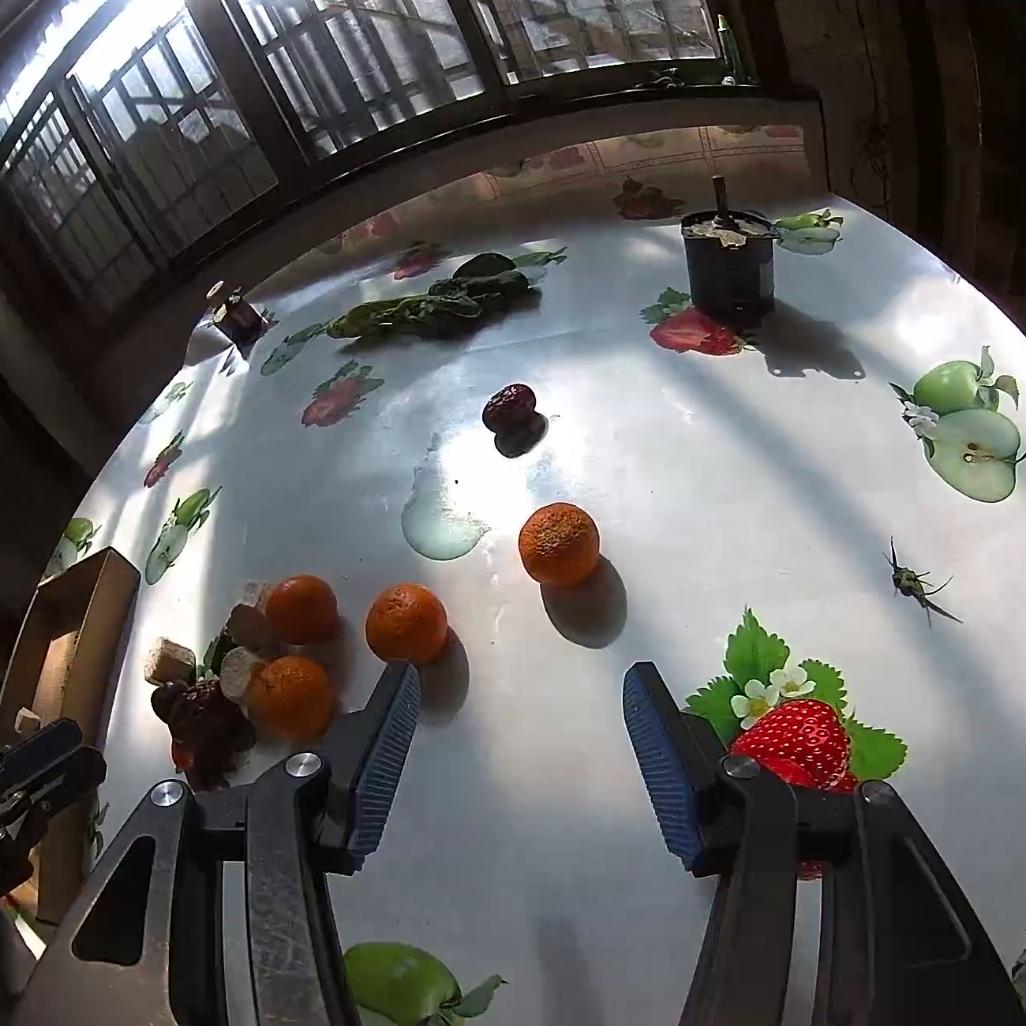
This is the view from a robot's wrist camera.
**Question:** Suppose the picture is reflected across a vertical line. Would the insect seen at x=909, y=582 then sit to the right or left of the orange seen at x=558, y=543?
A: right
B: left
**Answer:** B

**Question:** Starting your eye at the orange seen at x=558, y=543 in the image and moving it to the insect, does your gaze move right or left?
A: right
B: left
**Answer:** A

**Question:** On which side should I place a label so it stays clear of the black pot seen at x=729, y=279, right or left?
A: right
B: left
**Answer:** B

